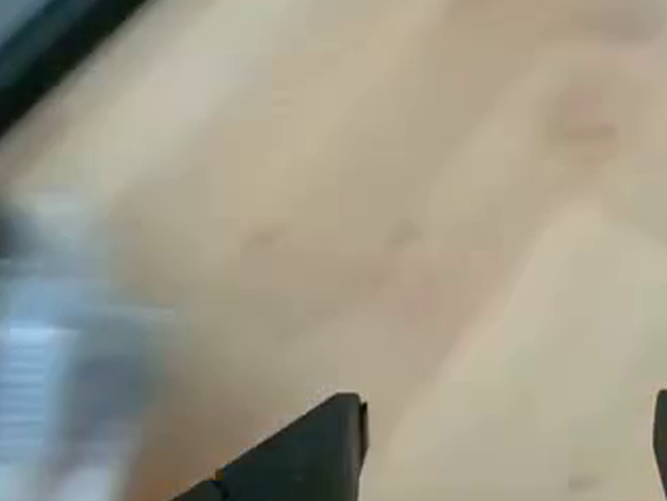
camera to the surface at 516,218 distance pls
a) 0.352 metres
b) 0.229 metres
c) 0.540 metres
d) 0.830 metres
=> b
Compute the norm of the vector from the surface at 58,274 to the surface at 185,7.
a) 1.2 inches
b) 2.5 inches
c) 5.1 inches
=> c
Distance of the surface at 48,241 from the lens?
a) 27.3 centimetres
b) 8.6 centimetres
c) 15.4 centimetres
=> a
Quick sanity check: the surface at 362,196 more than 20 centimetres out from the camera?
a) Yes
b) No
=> a
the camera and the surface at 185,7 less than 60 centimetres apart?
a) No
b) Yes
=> b
